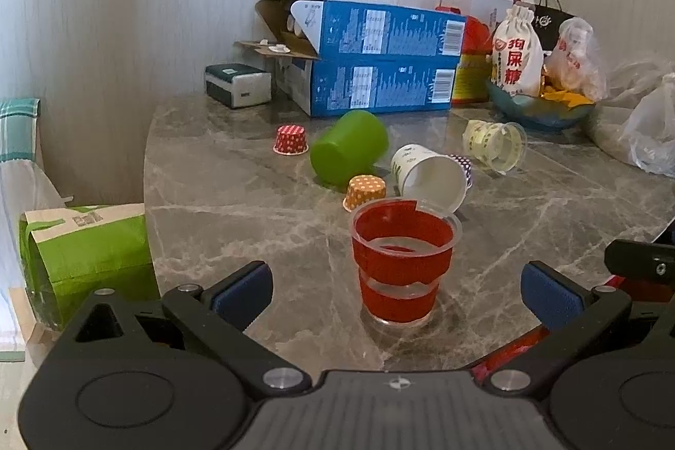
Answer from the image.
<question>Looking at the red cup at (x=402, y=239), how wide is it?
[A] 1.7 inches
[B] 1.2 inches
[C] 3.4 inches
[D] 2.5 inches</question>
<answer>D</answer>
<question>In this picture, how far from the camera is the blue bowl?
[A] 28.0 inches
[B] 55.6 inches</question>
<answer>A</answer>
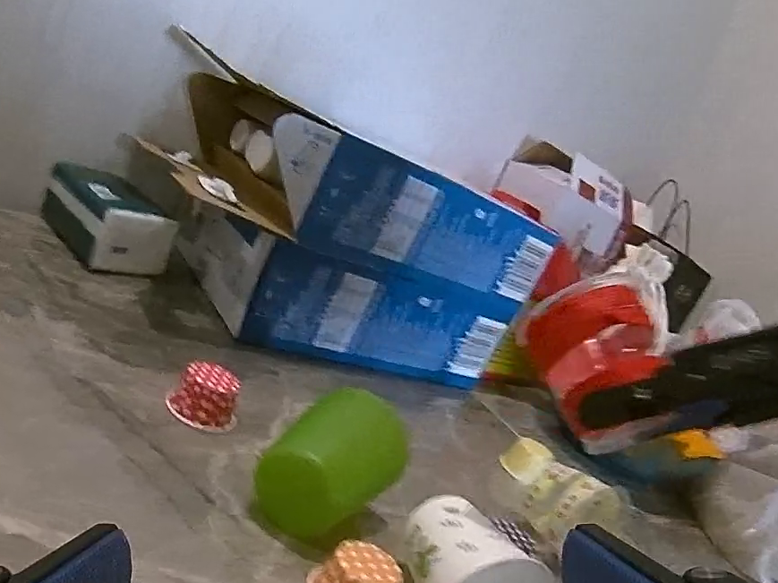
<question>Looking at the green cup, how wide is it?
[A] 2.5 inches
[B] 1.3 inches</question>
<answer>A</answer>
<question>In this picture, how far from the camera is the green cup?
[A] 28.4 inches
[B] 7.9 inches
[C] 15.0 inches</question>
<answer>C</answer>
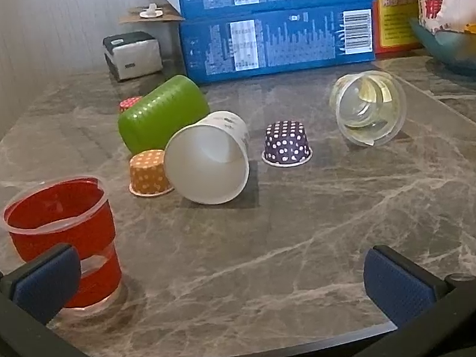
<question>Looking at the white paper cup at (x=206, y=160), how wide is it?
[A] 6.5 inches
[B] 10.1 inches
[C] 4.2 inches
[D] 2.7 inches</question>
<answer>D</answer>
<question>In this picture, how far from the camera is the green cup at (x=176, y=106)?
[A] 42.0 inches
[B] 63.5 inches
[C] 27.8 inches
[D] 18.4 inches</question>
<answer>D</answer>
